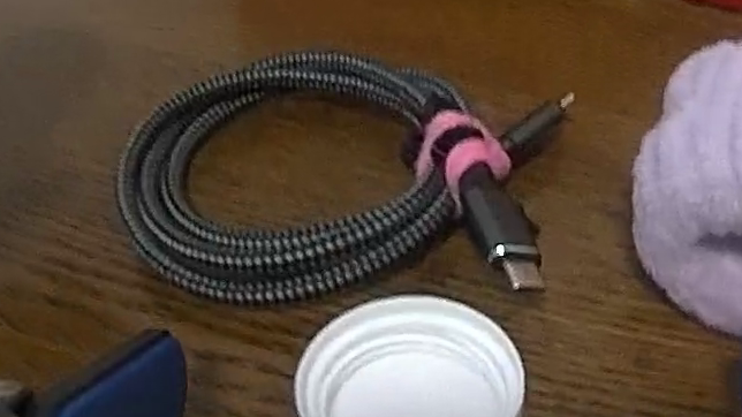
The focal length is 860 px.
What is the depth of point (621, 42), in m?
0.28
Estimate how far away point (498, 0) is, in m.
0.30
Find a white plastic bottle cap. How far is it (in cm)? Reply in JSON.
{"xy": [409, 385], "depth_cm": 15.0}
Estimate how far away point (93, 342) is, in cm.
17.7
